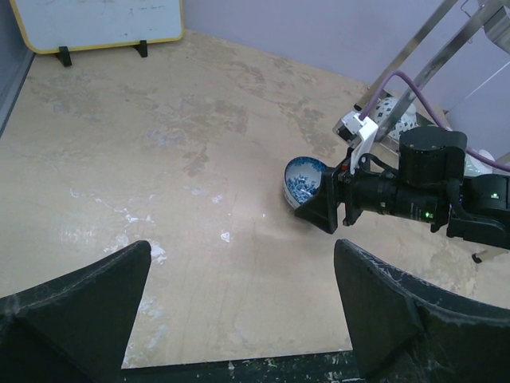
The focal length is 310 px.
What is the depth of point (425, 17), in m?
0.763
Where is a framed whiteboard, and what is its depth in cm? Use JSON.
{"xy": [96, 20], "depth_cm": 55.1}
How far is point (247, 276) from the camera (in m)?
0.486
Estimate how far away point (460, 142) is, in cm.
33.2
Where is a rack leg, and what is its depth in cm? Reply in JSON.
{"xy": [417, 41], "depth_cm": 65.6}
